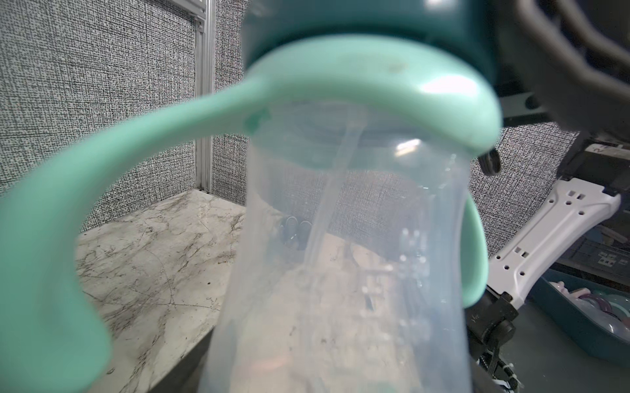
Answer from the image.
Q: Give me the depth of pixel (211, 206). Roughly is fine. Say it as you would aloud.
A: sixty-two centimetres
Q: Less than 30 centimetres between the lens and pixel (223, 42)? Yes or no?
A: no
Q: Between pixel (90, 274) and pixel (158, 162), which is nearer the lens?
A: pixel (90, 274)
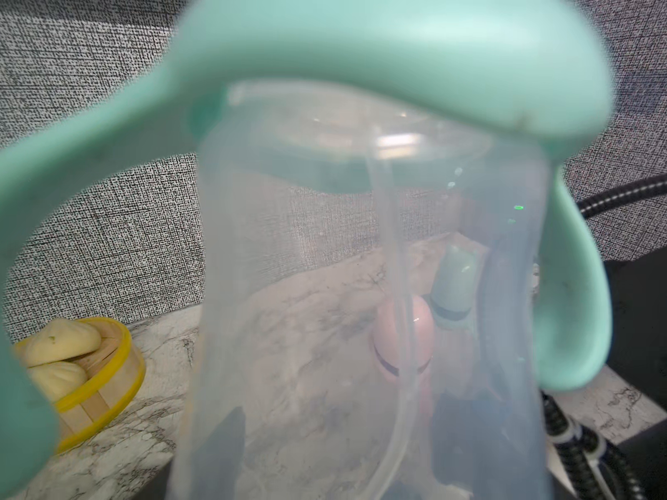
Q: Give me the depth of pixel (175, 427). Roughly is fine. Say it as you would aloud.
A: thirty-five centimetres
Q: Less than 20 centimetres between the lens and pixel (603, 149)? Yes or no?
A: no
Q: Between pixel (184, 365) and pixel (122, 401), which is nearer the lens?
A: pixel (122, 401)
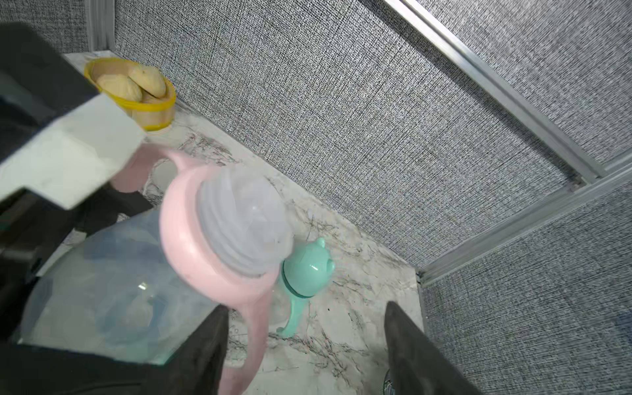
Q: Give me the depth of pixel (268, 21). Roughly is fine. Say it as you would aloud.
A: fifty-two centimetres
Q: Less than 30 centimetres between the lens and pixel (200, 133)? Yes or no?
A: no
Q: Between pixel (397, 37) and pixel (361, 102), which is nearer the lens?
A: pixel (397, 37)
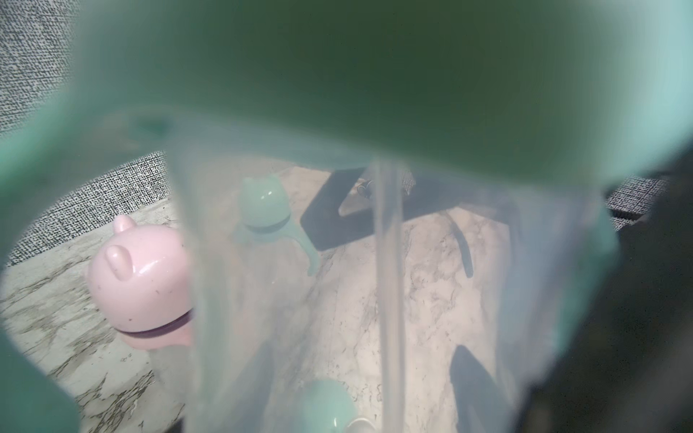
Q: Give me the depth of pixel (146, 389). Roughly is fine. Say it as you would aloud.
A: twenty-five centimetres
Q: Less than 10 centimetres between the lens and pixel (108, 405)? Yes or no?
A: no
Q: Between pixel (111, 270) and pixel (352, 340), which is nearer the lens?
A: pixel (111, 270)
